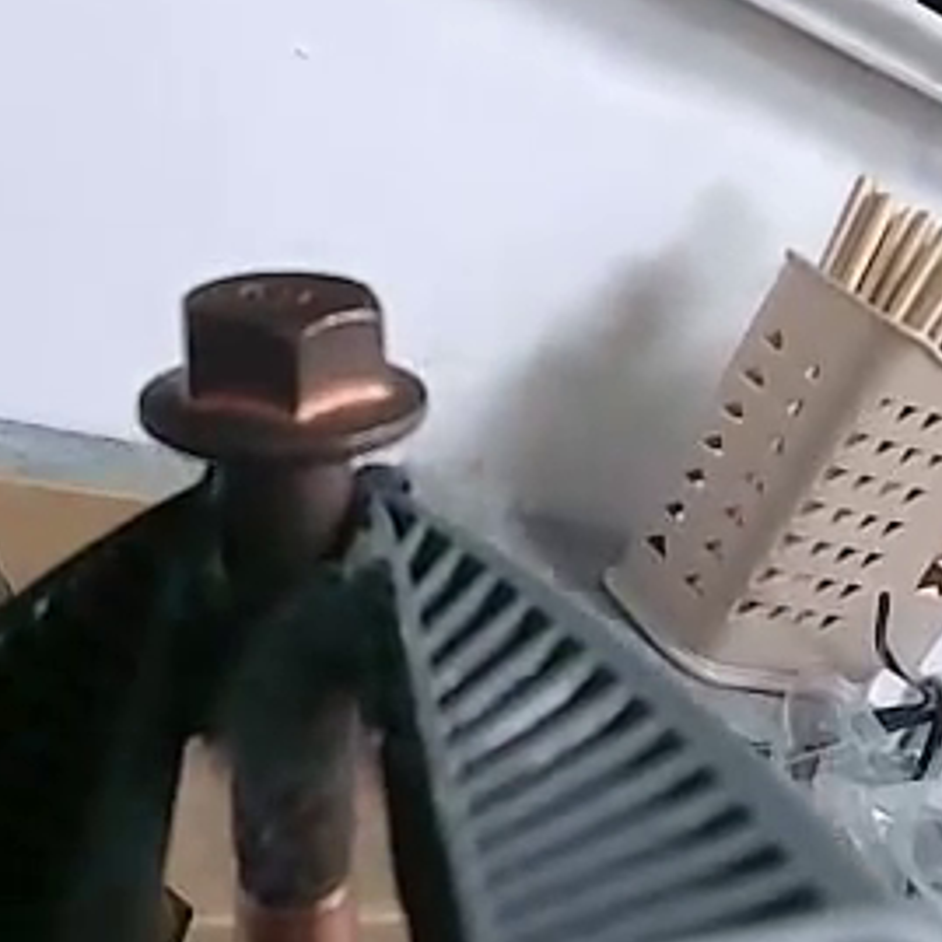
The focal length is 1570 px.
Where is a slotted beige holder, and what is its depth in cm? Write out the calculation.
Location: (863, 467)
Endpoints: (746, 685), (936, 346)
Span in pixels = sqrt((936 - 746)^2 + (685 - 346)^2) = 389 px
Real span: about 15.2 cm
Depth = focal length * real span / span in pixels = 1570 * 15.2 / 389 = 61.3 cm
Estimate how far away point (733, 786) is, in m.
0.090
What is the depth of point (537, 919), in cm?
8.2
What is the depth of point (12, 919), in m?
0.086
